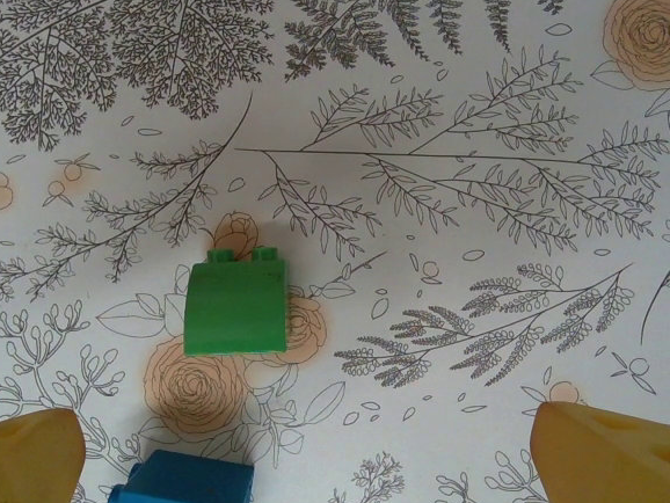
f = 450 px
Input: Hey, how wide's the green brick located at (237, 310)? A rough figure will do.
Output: approximately 0.03 m
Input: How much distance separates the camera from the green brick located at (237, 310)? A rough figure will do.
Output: approximately 0.14 m
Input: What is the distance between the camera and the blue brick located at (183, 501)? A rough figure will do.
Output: approximately 0.14 m
